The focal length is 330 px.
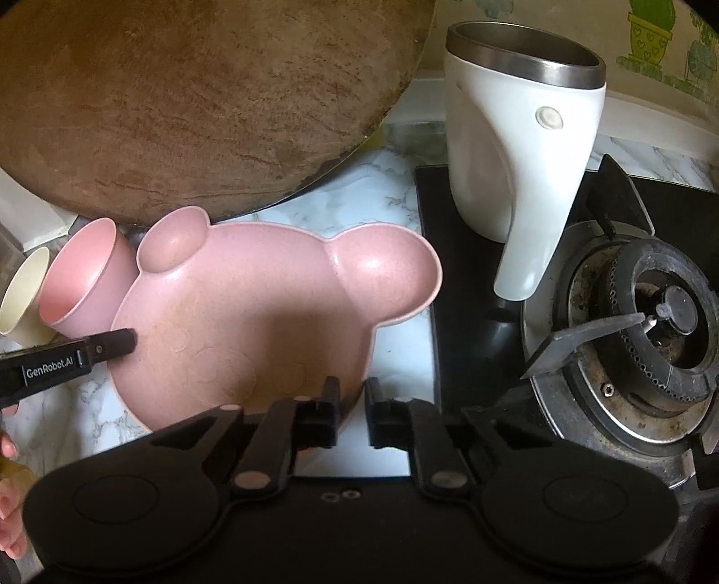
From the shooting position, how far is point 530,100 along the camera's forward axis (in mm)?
108

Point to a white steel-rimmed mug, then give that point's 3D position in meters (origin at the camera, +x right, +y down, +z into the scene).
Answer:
(521, 148), at (0.071, -0.065, 0.115)

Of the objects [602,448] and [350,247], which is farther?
[350,247]

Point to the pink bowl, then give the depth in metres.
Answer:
(86, 279), 0.269 metres

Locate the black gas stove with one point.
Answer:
[652,315]

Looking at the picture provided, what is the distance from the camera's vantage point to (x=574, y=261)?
0.192m

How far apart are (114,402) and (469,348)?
26.6 cm

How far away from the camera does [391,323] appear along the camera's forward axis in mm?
190

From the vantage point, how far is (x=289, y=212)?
278 millimetres

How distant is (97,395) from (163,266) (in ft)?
0.419

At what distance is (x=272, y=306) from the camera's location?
0.754 feet

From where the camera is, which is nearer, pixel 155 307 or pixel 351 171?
pixel 155 307

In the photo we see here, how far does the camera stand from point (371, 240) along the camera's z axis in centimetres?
20.4

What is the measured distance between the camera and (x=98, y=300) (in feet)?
0.679

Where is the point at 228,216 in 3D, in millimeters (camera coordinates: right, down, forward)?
(-112, -82, 284)

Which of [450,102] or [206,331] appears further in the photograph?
[206,331]

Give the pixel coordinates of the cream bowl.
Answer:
(23,292)

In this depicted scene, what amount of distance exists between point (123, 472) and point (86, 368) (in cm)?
13.9

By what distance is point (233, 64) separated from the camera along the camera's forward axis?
0.526ft

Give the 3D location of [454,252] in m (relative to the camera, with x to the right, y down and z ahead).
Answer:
(0.072, -0.037, 0.225)

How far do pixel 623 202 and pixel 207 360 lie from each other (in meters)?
0.300
